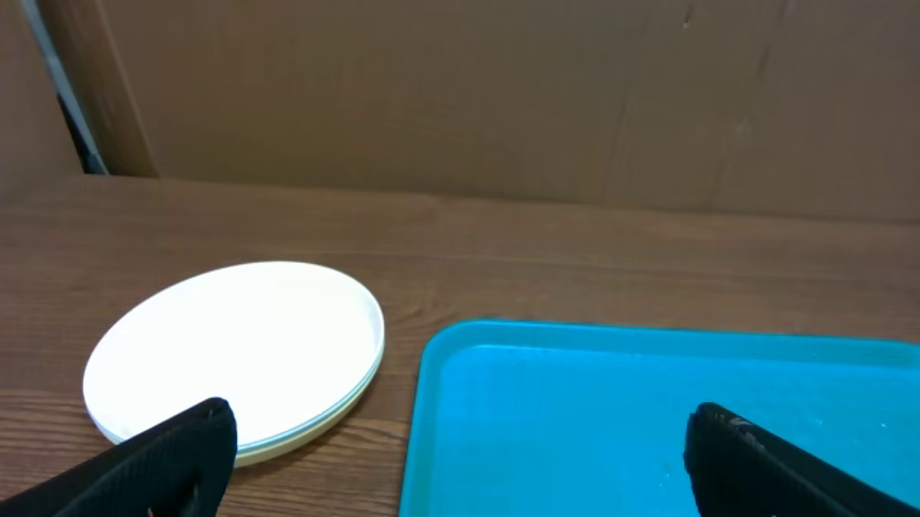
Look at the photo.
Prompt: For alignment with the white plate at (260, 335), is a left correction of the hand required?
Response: Yes

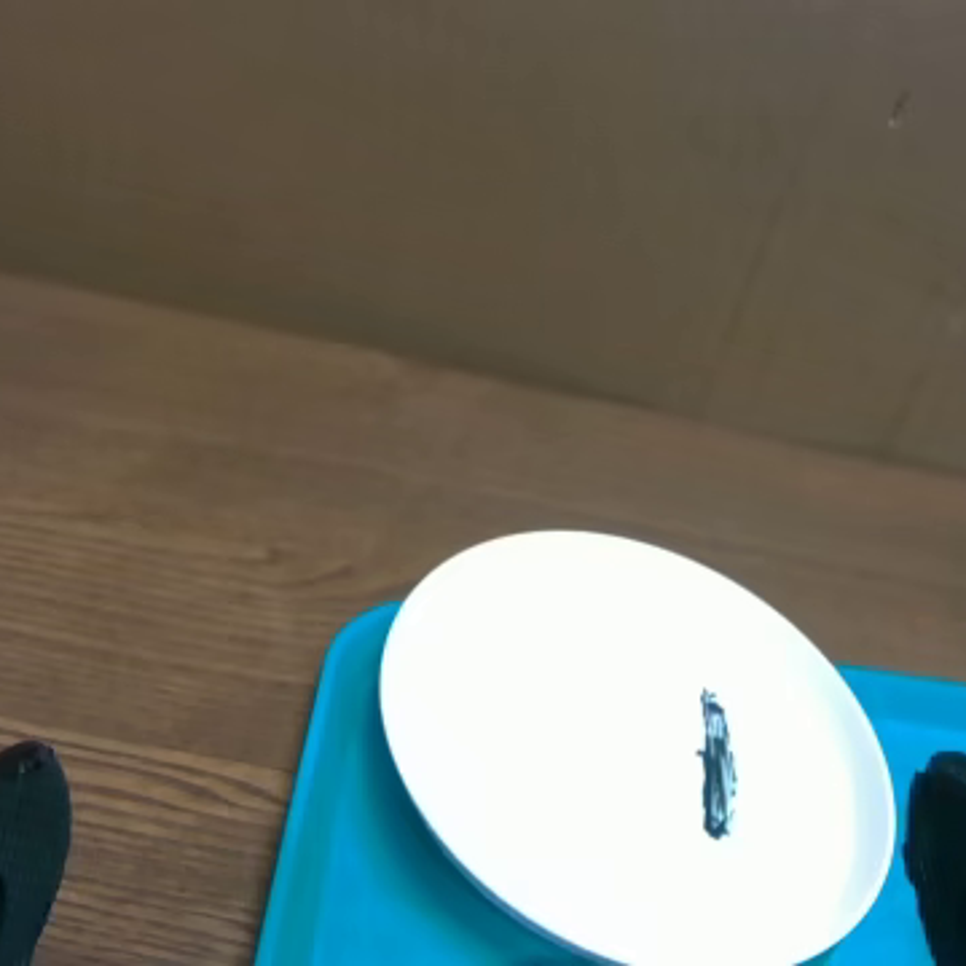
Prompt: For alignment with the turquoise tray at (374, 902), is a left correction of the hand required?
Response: Yes

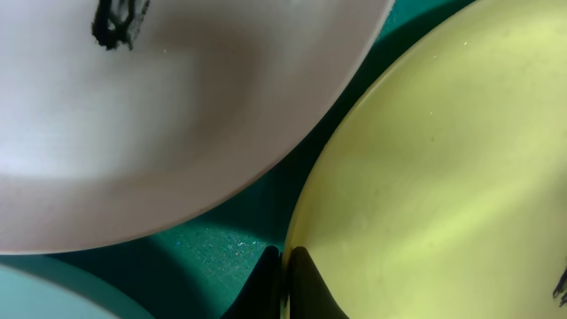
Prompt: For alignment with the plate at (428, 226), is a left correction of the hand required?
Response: No

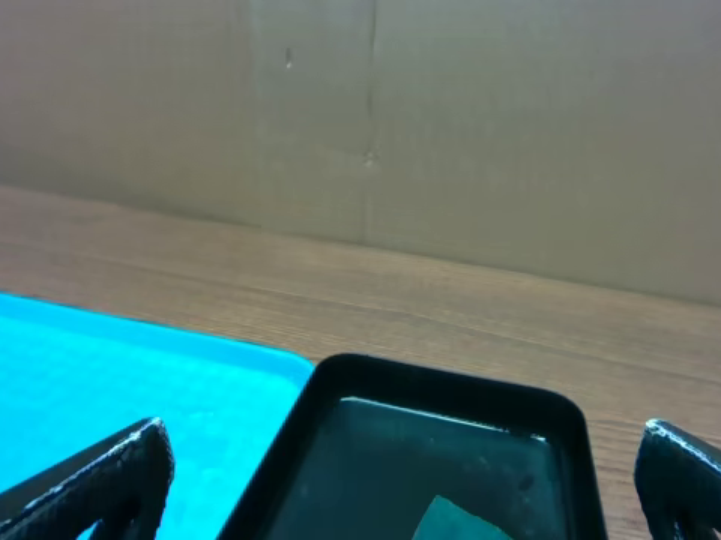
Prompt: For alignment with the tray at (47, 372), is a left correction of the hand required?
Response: Yes

